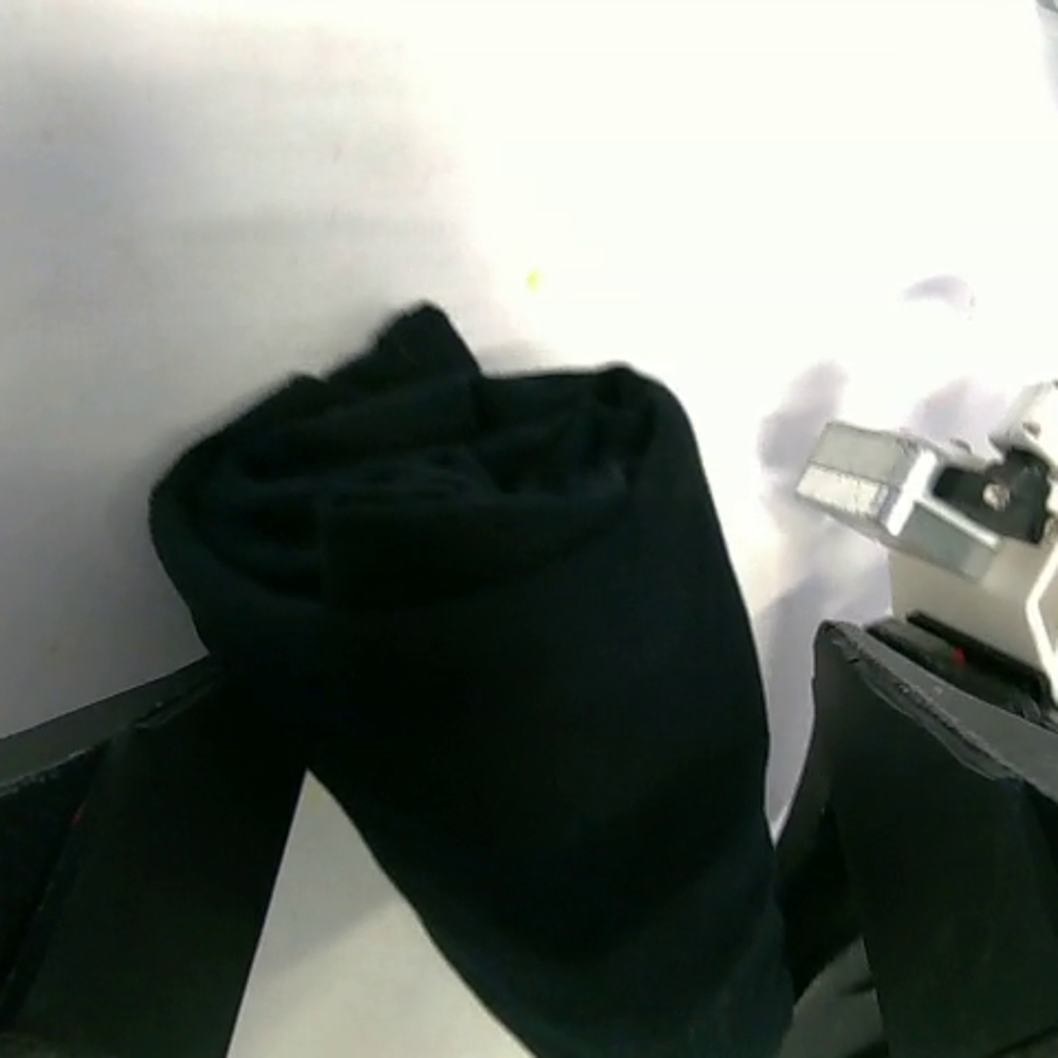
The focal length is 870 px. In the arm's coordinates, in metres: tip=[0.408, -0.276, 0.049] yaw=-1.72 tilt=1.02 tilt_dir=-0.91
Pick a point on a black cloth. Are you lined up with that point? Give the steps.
Black cloth: pixel (364, 600)
Spot straight below the gripper: (568, 637)
Error right in the image ≈ -0.042 m
Error up in the image ≈ 0.016 m
Image right, in the arm's axes = (cos(yaw), sin(yaw)) = (cos(-1.72), sin(-1.72)) = (-0.149, -0.989)
Image up, in the arm's axes = (-sin(yaw), cos(yaw)) = (0.989, -0.149)
Move = error right × image right + error up × image up = -0.042 × (-0.149, -0.989) + 0.016 × (0.989, -0.149) = (0.022, 0.039) m
New position = tip + move = (0.408, -0.276) + (0.022, 0.039) = (0.430, -0.237) m
Length of the move = √(0.022² + 0.039²) = 0.045 m
Lined up (within 0.02 m)? 0.045 ≥ 0.02, so no
